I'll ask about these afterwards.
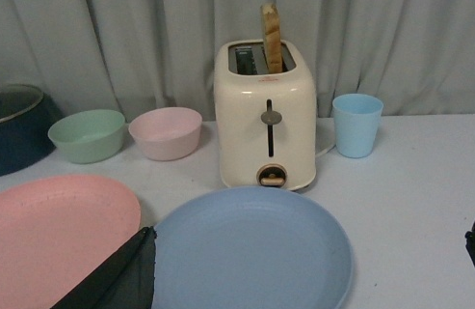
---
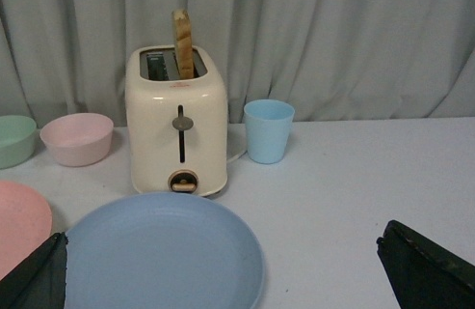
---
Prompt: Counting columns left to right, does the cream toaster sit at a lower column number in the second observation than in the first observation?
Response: Yes

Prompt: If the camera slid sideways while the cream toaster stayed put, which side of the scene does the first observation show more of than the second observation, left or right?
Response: Left

